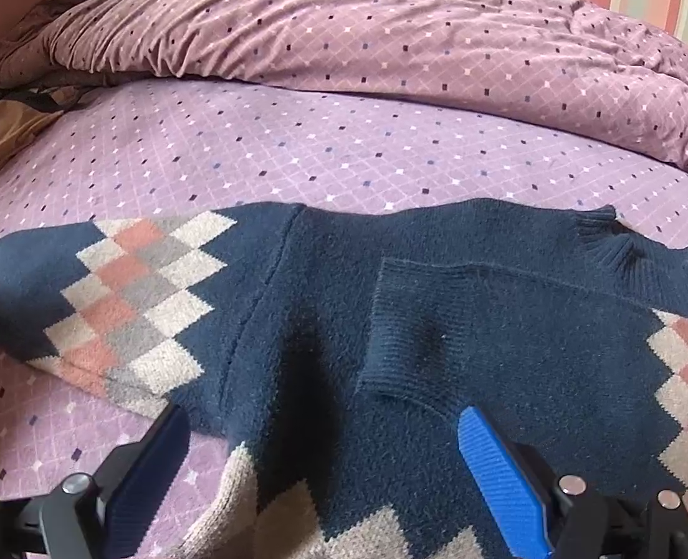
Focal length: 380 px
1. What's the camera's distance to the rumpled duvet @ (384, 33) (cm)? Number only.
42
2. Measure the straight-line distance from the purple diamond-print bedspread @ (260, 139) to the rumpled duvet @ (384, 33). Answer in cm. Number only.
22
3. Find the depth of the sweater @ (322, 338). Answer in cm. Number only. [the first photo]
22
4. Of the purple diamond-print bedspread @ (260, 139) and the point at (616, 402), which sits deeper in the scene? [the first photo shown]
purple diamond-print bedspread @ (260, 139)
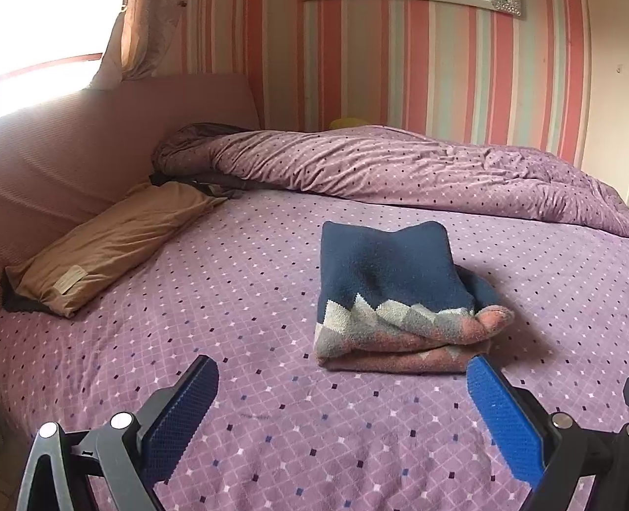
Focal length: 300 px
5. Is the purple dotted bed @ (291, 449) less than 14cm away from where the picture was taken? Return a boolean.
false
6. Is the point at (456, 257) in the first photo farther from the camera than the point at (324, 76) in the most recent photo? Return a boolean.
false
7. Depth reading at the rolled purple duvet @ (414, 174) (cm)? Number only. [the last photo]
91
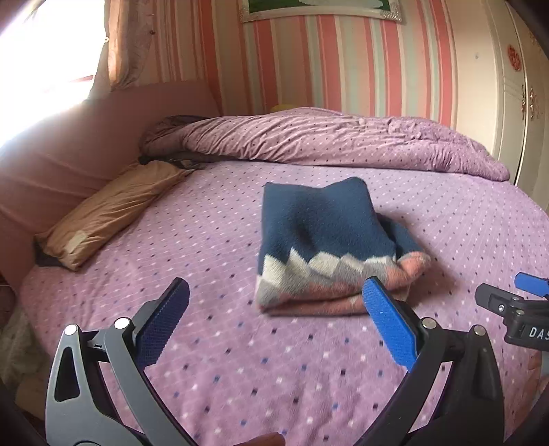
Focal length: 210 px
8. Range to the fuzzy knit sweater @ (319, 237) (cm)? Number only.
34
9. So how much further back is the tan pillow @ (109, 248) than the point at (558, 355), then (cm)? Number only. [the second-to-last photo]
28
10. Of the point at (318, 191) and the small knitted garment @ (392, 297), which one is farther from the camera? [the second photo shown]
point at (318, 191)
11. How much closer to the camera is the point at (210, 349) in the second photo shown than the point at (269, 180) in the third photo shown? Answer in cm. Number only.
31
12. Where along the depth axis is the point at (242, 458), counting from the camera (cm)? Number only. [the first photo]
15
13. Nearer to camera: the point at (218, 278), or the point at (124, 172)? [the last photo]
point at (218, 278)
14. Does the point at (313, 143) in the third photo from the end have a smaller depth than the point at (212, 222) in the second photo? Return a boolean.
true
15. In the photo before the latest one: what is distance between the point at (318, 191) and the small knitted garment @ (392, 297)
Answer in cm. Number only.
68
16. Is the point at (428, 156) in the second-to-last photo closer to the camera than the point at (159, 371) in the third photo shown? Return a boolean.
false
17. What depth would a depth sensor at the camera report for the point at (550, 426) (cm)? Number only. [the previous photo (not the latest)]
6
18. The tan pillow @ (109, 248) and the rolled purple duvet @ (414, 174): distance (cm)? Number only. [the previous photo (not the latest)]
90
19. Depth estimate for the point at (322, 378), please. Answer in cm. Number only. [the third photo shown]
21
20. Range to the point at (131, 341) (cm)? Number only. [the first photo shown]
23
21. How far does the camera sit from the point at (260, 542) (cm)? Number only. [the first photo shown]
14
